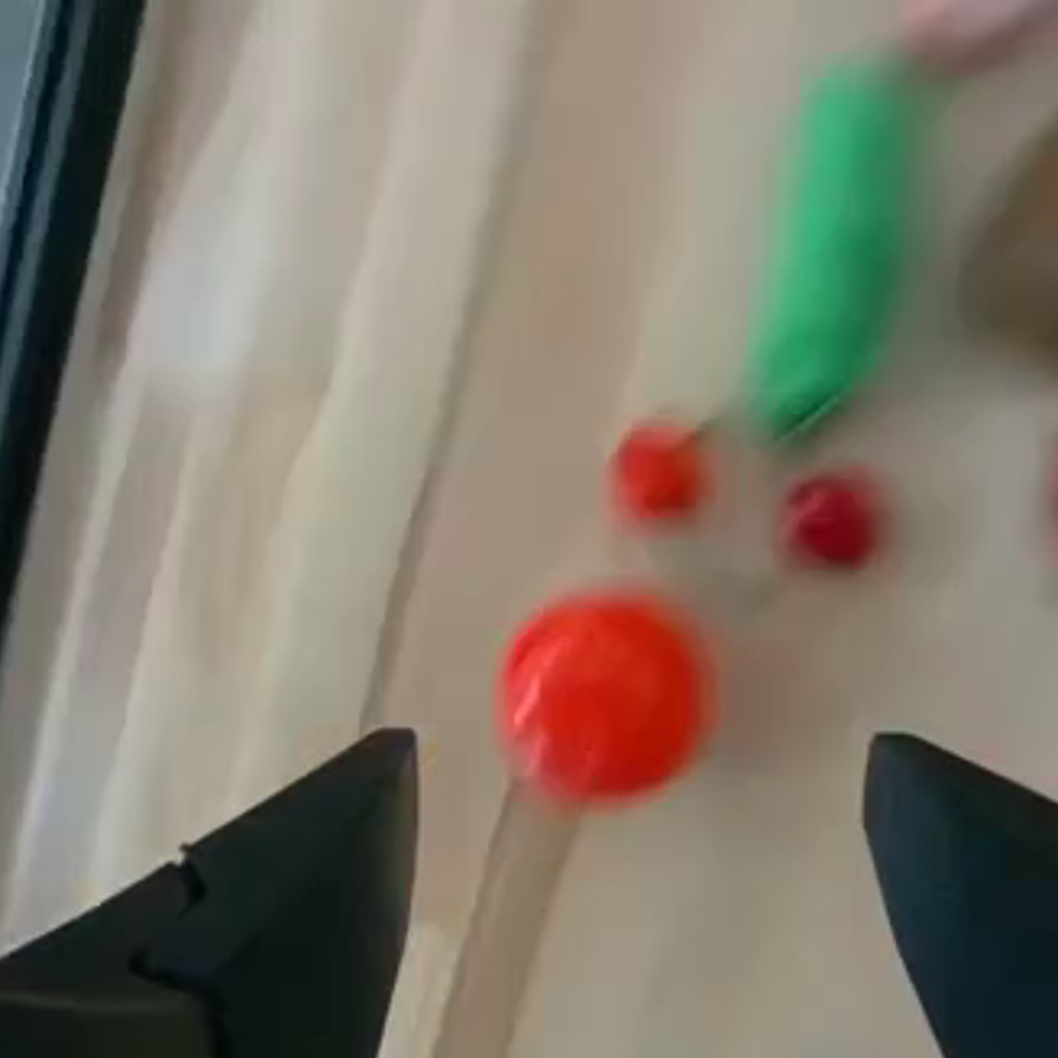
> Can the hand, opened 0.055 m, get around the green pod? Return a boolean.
True
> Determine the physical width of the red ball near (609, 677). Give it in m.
It measures about 0.051 m.
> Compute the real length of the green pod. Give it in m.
It measures roughly 0.086 m.
